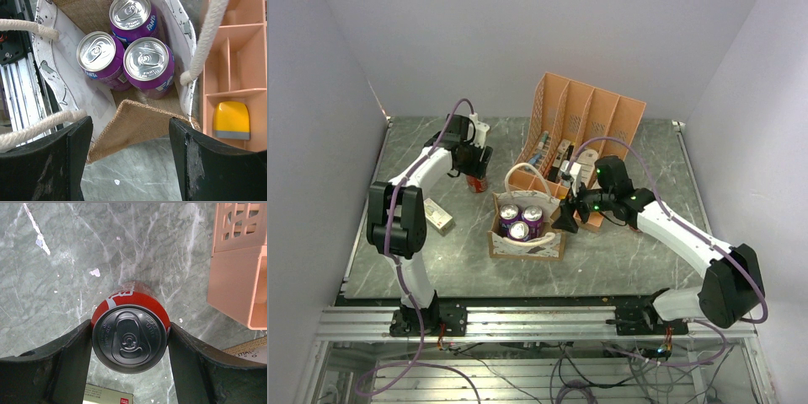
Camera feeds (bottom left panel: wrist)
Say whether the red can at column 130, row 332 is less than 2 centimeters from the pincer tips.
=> No.
